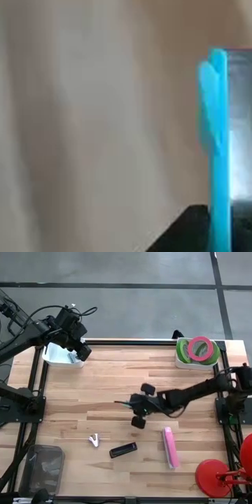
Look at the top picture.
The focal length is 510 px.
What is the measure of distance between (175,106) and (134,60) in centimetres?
2.4

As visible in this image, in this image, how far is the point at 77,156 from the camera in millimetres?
178

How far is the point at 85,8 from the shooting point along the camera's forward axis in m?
0.20

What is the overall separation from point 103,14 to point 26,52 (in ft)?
0.10

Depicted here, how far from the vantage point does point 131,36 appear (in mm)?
194

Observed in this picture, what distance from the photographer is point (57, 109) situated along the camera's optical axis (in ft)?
0.61

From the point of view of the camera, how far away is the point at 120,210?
0.558ft

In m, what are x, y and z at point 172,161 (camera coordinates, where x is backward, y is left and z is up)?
(-0.175, -0.016, -0.012)

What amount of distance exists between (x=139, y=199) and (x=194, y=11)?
76 mm

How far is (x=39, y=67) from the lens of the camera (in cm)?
19.2

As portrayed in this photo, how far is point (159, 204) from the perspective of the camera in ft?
0.56

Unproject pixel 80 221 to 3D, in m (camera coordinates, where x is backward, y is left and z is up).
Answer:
(-0.170, 0.014, -0.031)

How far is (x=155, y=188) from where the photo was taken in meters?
0.17

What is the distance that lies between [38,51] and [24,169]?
0.04 m

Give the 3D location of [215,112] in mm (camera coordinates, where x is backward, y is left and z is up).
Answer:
(-99, -18, 3)

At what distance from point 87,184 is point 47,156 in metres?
0.02

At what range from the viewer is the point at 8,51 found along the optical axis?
195 millimetres
